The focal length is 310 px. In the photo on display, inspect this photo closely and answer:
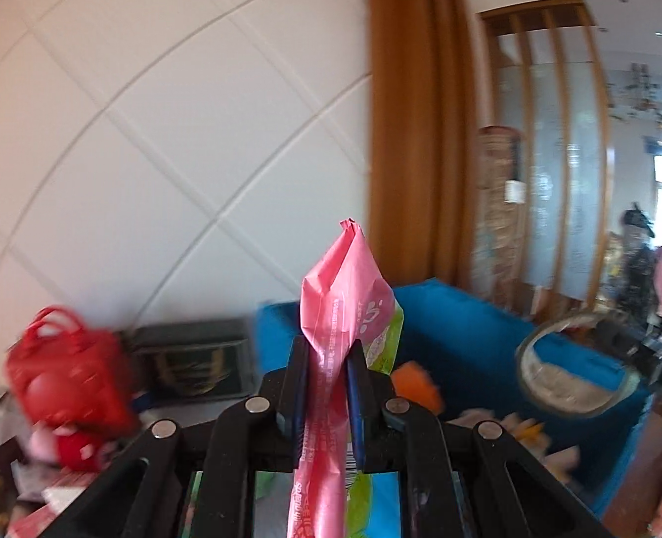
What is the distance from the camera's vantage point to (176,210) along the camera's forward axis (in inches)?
26.19

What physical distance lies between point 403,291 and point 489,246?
0.704 m

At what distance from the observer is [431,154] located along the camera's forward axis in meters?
0.869

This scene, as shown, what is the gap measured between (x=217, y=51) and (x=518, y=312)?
172.6cm

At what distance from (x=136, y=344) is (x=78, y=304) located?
210 millimetres

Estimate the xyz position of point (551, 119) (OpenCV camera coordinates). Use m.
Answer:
(1.072, -0.718, 1.050)

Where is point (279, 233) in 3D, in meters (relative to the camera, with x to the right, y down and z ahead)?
(-0.143, -0.097, 0.827)

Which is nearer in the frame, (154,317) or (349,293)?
(349,293)

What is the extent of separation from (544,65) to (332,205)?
1381mm

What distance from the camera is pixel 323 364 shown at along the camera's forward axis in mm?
103

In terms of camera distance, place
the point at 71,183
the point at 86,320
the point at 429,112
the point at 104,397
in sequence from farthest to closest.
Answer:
the point at 429,112, the point at 86,320, the point at 71,183, the point at 104,397

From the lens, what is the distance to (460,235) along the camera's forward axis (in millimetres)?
1043

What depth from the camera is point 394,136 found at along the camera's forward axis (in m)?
0.826

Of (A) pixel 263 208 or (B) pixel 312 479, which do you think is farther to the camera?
(A) pixel 263 208

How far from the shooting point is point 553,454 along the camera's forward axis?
32.4cm

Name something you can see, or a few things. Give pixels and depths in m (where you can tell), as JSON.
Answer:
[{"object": "dark green gift bag", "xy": [197, 360], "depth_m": 0.618}, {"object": "tape roll", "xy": [573, 370]}, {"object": "red bear-shaped case", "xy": [64, 375]}, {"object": "blue fabric bin", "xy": [469, 345], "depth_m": 0.562}]

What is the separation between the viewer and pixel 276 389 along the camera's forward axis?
8.5 centimetres

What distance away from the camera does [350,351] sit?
4.13 inches
